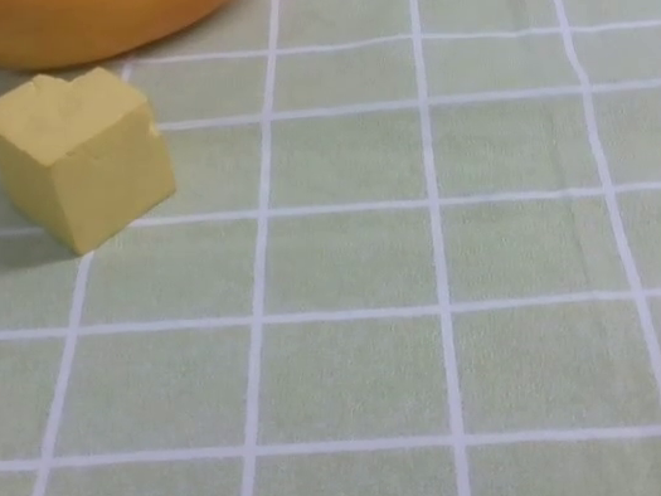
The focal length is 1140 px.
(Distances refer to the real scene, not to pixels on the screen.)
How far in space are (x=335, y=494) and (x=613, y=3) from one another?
20.6 cm

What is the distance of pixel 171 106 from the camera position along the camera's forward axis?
36.3 cm

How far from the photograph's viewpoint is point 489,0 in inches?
15.31

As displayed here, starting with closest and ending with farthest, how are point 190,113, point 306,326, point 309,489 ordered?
point 309,489 < point 306,326 < point 190,113

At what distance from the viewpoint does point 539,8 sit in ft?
1.256

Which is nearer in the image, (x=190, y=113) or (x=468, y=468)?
(x=468, y=468)

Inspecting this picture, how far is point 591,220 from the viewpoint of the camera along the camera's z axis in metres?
0.313

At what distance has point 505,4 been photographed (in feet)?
1.269

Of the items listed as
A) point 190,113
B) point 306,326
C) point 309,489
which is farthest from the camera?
point 190,113

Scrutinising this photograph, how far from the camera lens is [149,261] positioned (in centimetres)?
31.6

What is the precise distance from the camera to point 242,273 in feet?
1.017

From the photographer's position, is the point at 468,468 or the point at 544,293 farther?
the point at 544,293

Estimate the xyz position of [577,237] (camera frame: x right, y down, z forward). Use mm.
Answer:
(66, -3, 310)

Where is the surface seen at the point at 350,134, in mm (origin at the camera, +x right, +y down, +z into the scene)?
(6, -35, 347)

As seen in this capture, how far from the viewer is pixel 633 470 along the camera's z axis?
0.850 ft

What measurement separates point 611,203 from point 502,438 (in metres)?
0.084

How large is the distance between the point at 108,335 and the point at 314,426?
2.45 inches

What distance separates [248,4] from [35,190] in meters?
0.123

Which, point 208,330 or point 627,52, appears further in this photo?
point 627,52

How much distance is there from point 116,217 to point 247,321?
0.175 ft

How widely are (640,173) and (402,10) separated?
4.28 inches

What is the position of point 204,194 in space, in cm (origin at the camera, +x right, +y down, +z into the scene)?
(-3.7, -1.6, 33.3)

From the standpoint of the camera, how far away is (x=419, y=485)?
0.260m
